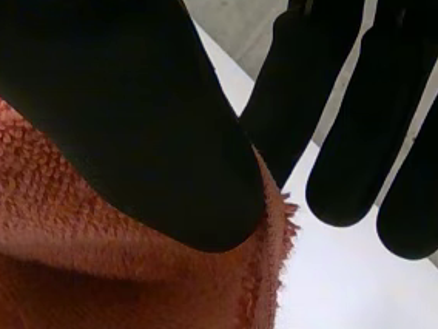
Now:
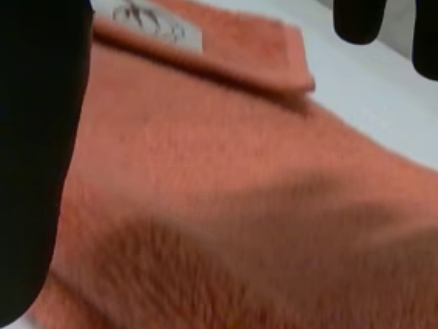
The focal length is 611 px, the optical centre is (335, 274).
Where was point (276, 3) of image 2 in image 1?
out of view
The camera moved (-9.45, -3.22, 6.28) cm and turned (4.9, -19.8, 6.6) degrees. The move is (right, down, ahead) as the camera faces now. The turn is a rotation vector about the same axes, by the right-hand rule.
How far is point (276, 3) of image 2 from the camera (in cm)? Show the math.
In image 1: out of view, so can't triangulate
Estimated depth ~ 63.4 cm
